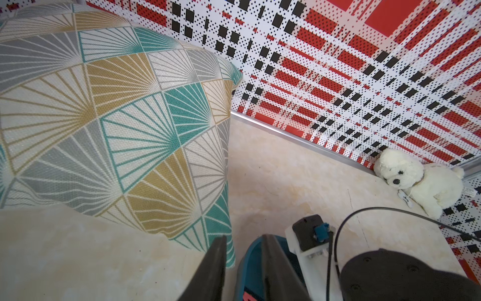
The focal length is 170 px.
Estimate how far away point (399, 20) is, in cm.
34.8
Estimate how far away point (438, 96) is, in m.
0.447
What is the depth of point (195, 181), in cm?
19.4
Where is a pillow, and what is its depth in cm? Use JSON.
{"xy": [116, 97], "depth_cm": 18.3}
